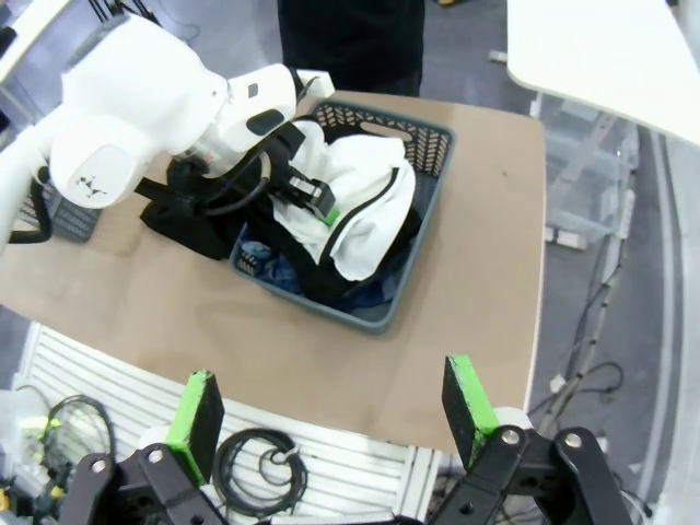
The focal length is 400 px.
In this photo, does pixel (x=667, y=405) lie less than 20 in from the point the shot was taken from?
Nope.
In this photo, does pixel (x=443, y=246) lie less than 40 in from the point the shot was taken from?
Yep.
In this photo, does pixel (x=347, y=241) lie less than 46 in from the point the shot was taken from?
Yep.
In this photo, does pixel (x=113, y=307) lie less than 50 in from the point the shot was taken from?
Yep.
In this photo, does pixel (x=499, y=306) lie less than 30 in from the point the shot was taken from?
Yep.
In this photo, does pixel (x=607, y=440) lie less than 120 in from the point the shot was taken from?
Yep.
